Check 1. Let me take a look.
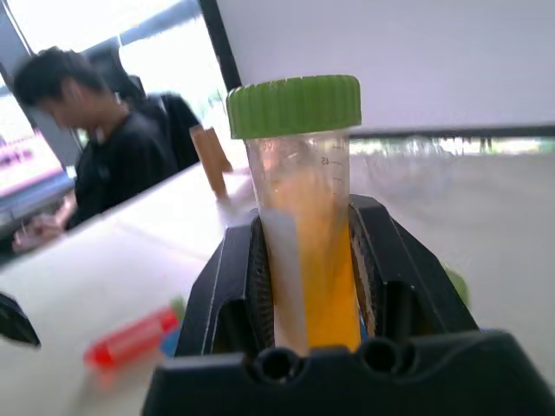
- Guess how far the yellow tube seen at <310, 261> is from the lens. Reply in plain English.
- Roughly 8.7 cm from the viewpoint.
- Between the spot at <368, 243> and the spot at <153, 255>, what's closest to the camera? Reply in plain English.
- The spot at <368, 243>, it seems.
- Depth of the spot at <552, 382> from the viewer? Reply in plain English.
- Close to 22.2 cm.
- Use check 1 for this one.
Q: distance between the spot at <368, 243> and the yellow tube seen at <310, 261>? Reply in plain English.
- About 1.8 cm.
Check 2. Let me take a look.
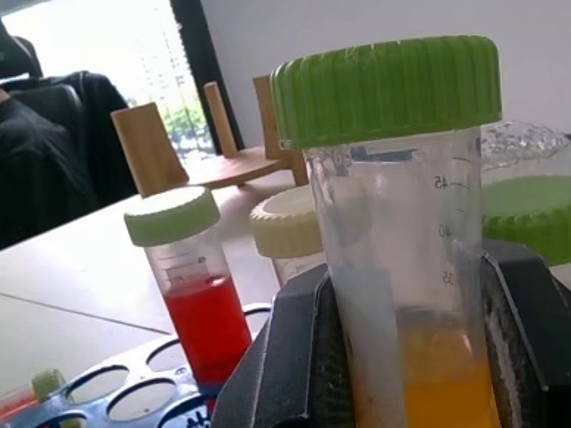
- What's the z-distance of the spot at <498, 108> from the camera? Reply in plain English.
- The camera is 8.2 cm from the spot at <498, 108>.
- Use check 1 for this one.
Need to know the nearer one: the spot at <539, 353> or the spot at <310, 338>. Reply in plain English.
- The closer one is the spot at <310, 338>.
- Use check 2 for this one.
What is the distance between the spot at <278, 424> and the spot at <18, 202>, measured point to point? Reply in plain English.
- 109.6 cm or so.
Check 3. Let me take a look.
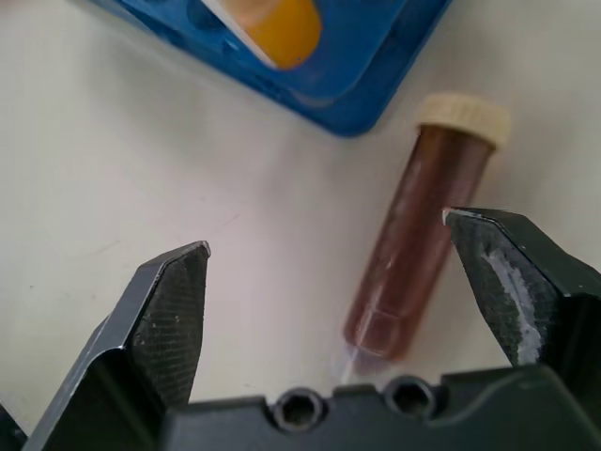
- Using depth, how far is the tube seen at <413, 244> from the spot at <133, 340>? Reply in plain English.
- About 10.6 cm.
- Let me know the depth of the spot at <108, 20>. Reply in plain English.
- About 21.8 cm from the camera.
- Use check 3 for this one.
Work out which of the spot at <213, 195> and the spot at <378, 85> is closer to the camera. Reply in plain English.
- The spot at <378, 85> is nearer.
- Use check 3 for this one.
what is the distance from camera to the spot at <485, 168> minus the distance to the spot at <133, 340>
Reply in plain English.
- It's 9.1 cm farther away.
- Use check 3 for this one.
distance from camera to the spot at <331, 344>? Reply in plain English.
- Looks like 16.6 cm.
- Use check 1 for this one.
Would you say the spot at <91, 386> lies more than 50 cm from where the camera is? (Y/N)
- N.
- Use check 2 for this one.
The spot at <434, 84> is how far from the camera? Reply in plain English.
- The camera is 7.5 cm from the spot at <434, 84>.
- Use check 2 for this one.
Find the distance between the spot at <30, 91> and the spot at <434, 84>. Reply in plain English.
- The distance is about 124.3 cm.
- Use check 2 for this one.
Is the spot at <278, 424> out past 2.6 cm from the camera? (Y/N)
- Y.
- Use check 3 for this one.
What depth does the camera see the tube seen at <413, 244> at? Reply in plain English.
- Approximately 13.9 cm.
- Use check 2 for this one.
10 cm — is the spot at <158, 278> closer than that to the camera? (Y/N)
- N.
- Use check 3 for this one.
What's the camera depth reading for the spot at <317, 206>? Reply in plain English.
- Roughly 17.4 cm from the viewpoint.
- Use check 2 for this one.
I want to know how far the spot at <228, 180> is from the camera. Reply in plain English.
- 64.9 cm from the camera.
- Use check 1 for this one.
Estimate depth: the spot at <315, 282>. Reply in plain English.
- 8.9 cm from the camera.
